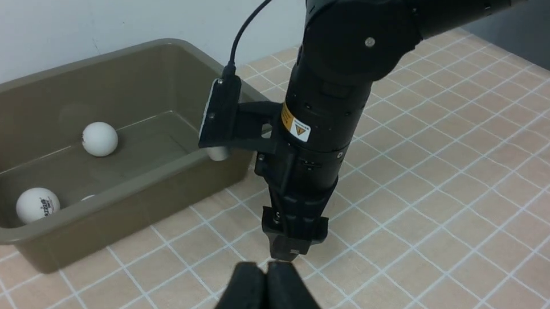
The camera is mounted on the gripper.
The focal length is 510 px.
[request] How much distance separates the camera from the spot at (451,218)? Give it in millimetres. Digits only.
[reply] 579
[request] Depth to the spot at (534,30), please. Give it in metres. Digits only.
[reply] 1.403
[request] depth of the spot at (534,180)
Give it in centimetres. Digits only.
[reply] 64.5
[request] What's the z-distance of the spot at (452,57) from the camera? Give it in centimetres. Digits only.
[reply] 90.0
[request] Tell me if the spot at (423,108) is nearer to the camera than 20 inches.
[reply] no
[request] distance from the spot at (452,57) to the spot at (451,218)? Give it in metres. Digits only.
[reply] 0.413
